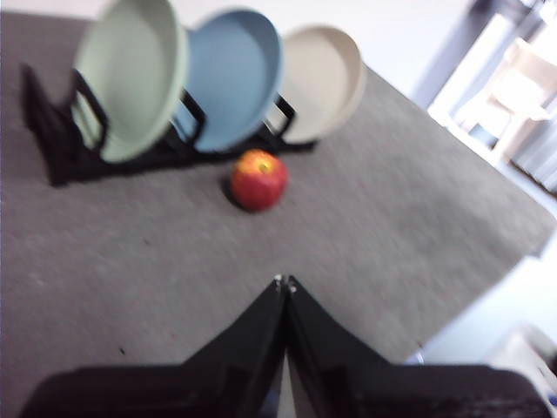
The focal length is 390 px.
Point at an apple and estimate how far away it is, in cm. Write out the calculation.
Pixel: (259, 176)
Endpoints: (244, 207), (271, 154)
Span in the image = sqrt((271 - 244)^2 + (207 - 154)^2) = 59 px
True span ≈ 7.5 cm
Depth = focal length * true span / span in the image = 390 * 7.5 / 59 = 49.6 cm
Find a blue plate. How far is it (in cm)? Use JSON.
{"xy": [237, 48], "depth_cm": 52.9}
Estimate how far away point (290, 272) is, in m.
0.461
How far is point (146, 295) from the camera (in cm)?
37.5
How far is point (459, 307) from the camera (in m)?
0.530
